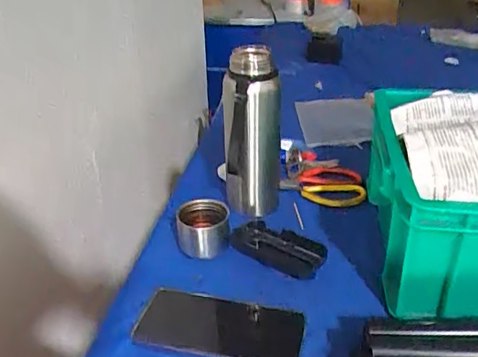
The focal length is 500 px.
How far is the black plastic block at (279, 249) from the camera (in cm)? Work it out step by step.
Opposite edges: (233, 229), (321, 266)
True span ≈ 11.4 cm
Span in pixels = √((321 - 233)² + (266 - 229)²) = 95 px
Depth = focal length · true span / span in pixels = 500 · 11.4 / 95 = 60.0 cm
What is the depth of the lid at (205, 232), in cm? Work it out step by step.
Opposite edges: (202, 198), (202, 259)
True span ≈ 7.4 cm
Span in pixels = 259 - 198 = 61 px
Depth = focal length · true span / span in pixels = 500 · 7.4 / 61 = 60.7 cm
